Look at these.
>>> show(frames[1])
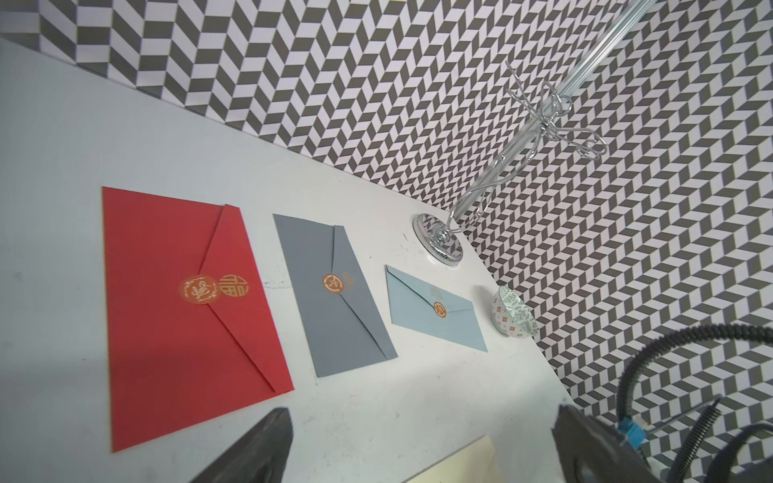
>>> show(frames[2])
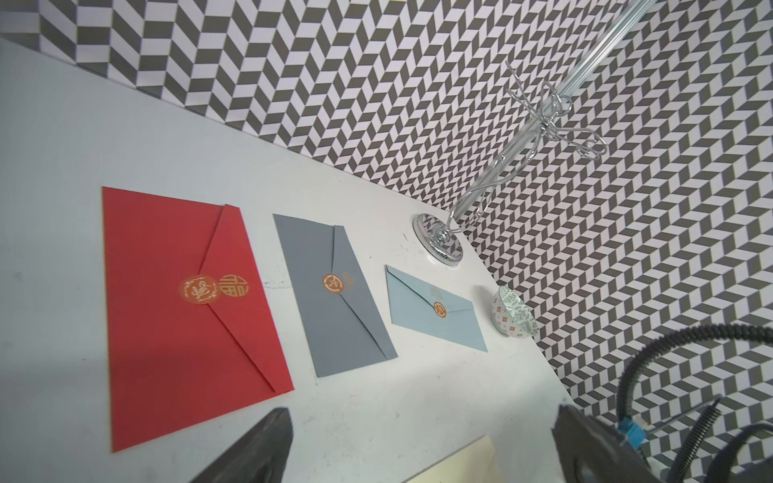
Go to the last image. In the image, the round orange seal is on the left.
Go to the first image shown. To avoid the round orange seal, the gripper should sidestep right.
